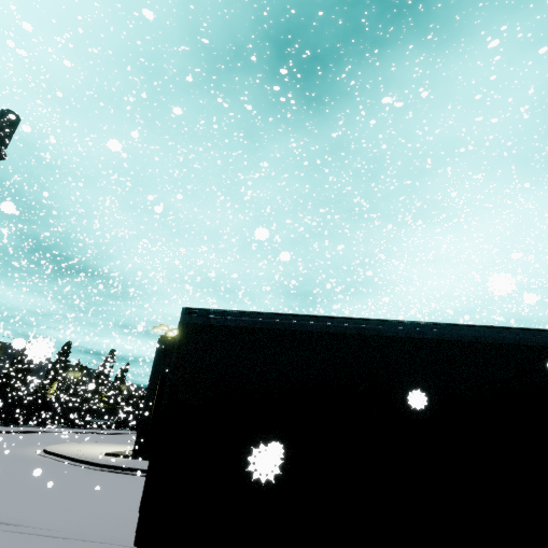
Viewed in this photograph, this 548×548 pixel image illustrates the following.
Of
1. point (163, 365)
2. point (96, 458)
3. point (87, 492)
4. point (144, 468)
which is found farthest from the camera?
point (163, 365)

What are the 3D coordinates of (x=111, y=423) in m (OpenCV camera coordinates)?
(-34.18, 31.74, 72.00)

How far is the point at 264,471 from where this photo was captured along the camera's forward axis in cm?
131

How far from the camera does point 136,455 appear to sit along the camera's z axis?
21.4m

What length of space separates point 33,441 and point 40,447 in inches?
176

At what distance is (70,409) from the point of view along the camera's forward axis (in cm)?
5774

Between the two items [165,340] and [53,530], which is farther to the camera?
[165,340]

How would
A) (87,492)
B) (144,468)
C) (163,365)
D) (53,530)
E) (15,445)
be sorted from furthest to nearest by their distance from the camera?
1. (15,445)
2. (163,365)
3. (144,468)
4. (87,492)
5. (53,530)

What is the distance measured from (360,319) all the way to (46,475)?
1681 centimetres

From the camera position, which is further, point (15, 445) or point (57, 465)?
point (15, 445)

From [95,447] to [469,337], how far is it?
31120mm

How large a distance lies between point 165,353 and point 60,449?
928 centimetres

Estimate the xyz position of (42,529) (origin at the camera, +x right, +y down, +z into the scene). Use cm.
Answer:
(-472, 523, 696)

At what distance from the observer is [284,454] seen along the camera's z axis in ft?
13.1

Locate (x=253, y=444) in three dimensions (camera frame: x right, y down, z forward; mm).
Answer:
(-241, 2025, 4063)

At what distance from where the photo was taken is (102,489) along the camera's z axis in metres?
13.0

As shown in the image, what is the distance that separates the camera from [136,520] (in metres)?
9.34

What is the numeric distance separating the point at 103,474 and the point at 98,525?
30.6 feet

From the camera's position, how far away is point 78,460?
1889 centimetres

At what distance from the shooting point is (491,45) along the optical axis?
5290 mm

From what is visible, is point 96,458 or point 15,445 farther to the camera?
point 15,445

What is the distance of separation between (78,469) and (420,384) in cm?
1904

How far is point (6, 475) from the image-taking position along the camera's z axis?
45.1ft
